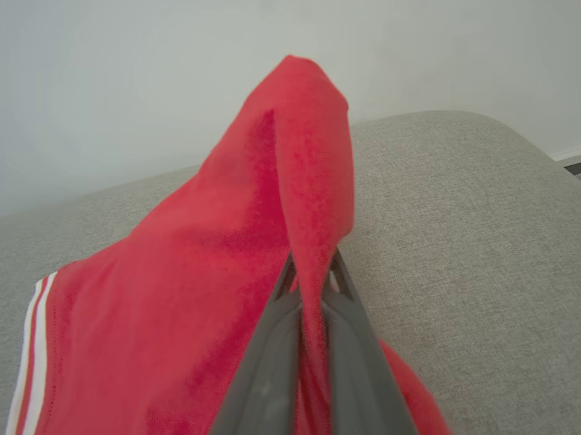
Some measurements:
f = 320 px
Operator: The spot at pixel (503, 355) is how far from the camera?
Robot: 122 mm
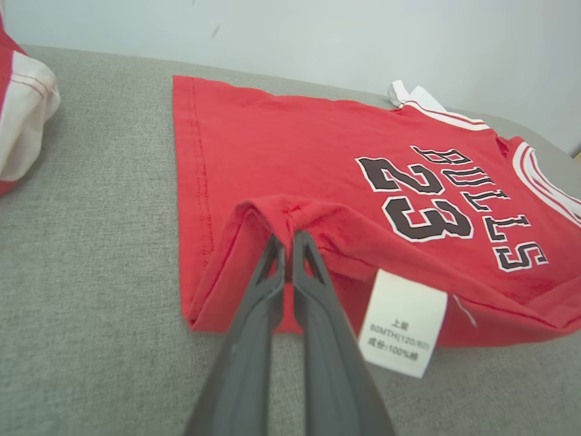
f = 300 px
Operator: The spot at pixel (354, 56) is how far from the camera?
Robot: 514 mm
